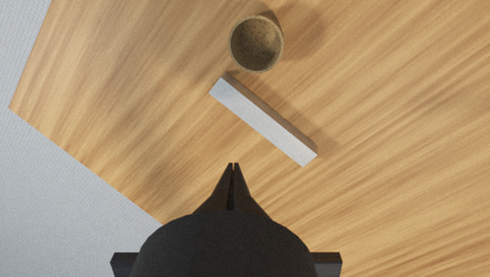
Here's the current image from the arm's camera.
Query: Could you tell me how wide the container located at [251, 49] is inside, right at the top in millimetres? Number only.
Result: 36
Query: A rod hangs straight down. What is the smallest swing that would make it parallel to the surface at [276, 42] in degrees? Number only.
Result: 90
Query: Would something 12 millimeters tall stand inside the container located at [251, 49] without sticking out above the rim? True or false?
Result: true
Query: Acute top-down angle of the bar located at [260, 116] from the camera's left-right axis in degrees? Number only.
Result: 37
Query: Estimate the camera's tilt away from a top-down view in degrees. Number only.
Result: 33
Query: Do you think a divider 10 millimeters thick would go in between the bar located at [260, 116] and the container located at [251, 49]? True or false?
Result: true
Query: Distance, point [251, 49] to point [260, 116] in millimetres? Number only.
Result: 53
